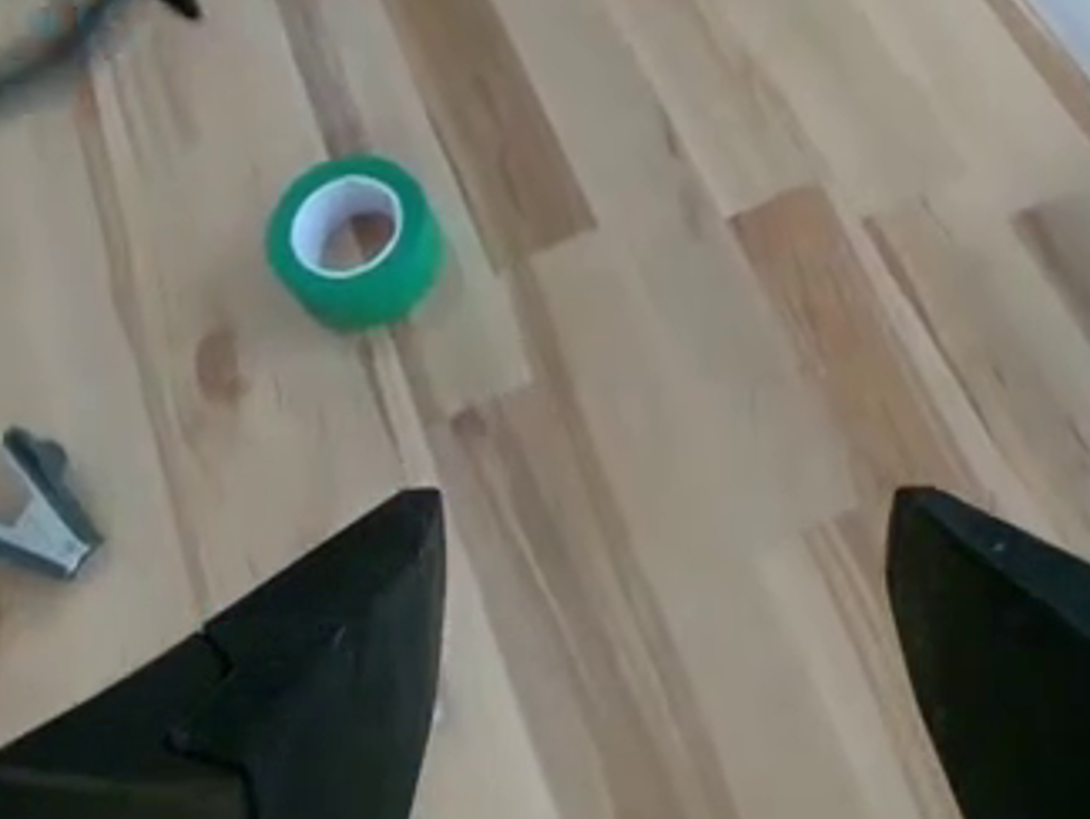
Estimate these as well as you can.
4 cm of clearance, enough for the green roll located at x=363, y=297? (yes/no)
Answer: No.
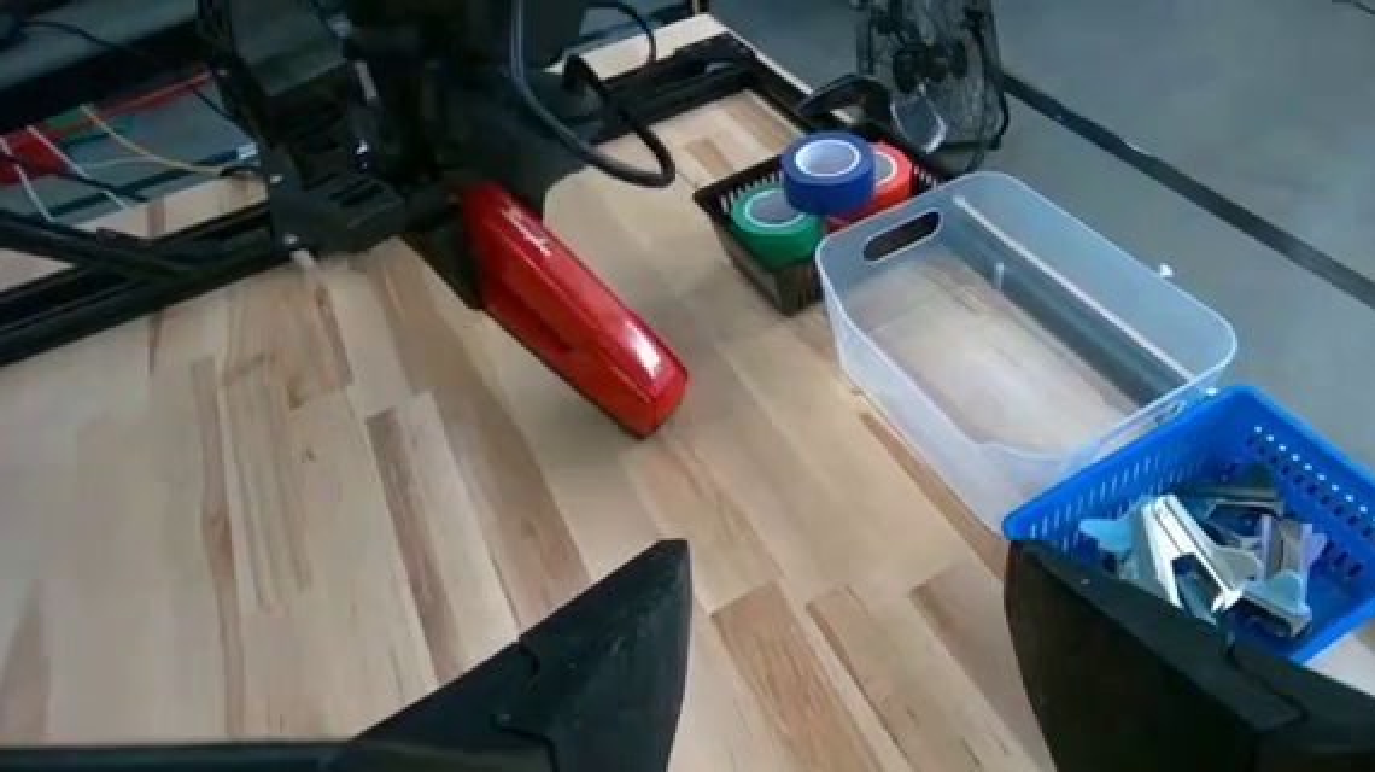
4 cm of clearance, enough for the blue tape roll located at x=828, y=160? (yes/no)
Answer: No.
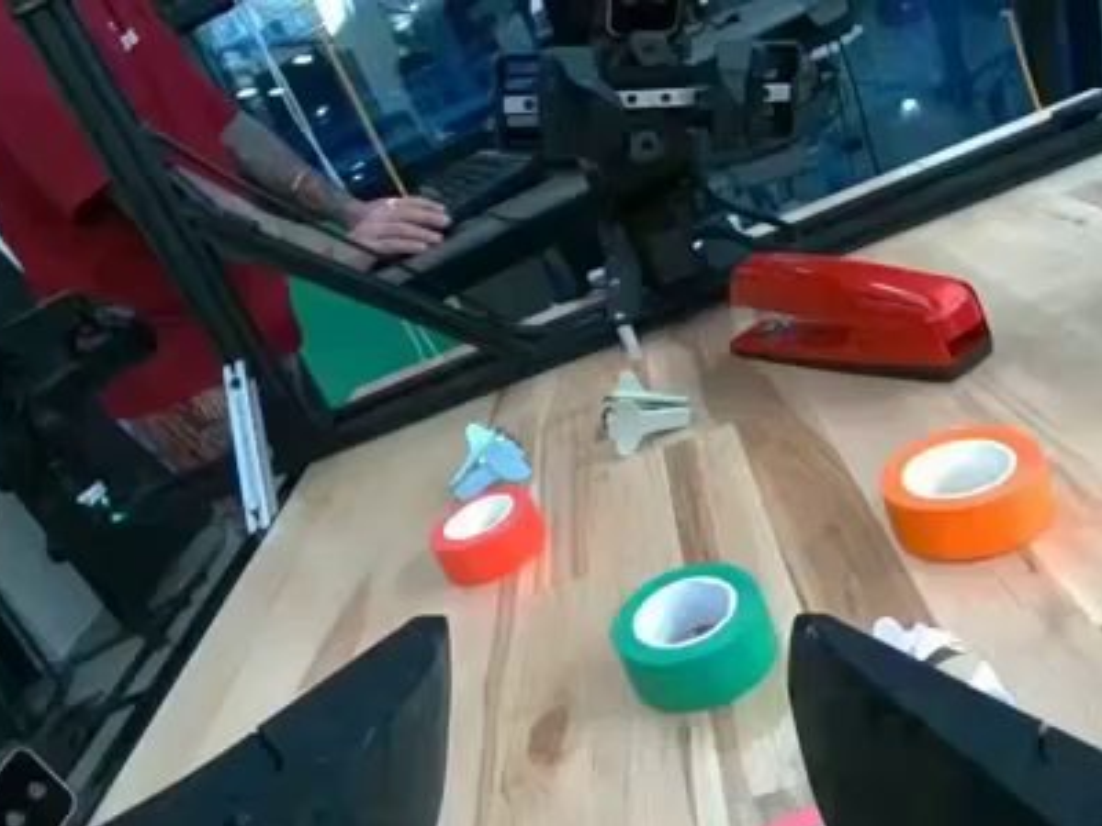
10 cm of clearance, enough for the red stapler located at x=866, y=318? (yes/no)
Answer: Yes.
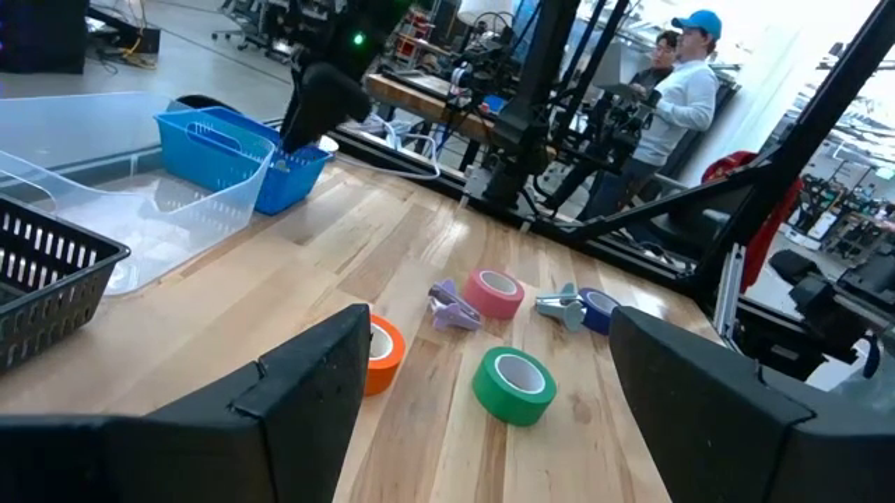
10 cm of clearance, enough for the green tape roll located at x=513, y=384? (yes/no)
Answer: Yes.
